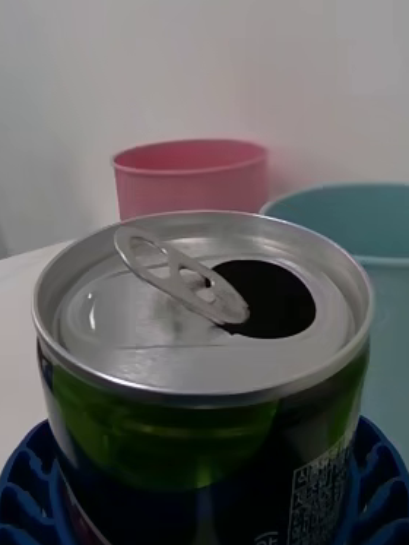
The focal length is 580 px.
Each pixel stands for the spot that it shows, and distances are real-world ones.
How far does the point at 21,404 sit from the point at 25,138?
2.479 ft

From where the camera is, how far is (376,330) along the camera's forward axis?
12.96 inches

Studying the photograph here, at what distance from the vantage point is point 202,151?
66.9 centimetres

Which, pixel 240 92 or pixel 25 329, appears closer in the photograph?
pixel 240 92

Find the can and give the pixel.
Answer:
[205,371]

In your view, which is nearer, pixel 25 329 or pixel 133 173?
pixel 133 173

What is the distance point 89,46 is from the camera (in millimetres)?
890

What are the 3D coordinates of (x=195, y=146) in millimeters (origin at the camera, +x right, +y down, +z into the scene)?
(-11, -149, 672)

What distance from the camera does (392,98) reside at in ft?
1.682

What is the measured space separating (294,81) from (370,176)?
0.132 metres

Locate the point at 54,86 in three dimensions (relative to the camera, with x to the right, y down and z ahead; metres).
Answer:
(-0.274, -0.340, 1.027)

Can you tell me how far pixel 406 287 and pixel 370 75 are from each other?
0.288 m

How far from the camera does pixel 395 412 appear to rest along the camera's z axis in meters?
0.349

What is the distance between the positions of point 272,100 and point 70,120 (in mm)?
506

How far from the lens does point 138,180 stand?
548mm

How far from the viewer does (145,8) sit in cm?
75.3

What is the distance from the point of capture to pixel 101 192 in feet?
3.278

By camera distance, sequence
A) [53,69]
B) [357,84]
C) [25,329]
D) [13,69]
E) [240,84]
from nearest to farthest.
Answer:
[357,84] < [240,84] < [25,329] < [53,69] < [13,69]
